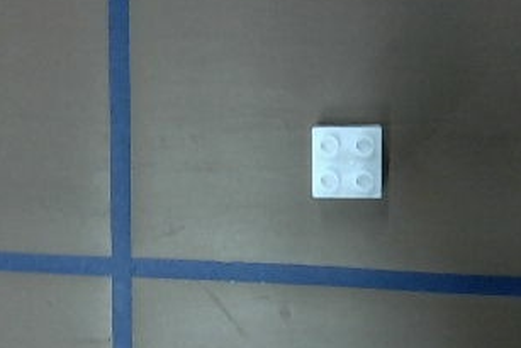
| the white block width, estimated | 31 millimeters |
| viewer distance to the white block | 358 millimeters |
